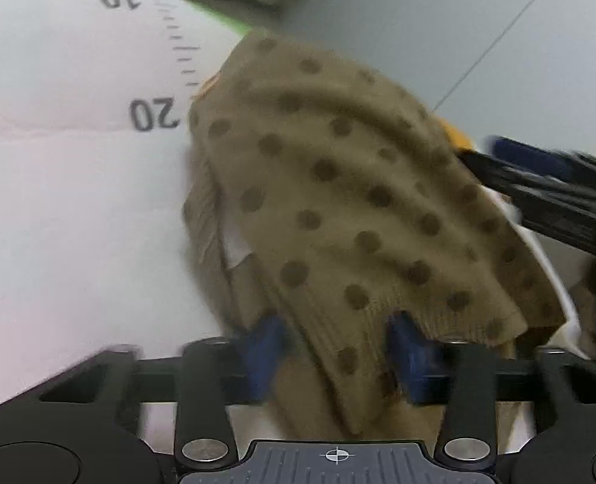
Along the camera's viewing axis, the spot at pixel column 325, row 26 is 58.6 in out.
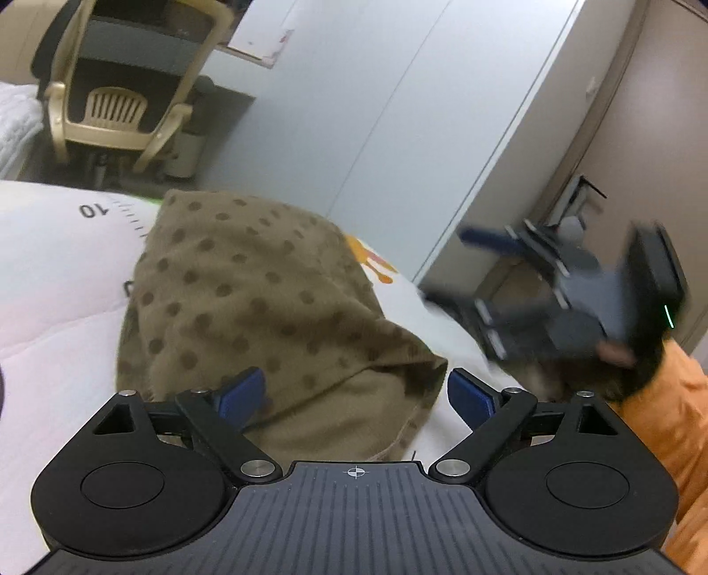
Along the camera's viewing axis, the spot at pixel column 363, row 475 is 2.3 in out.
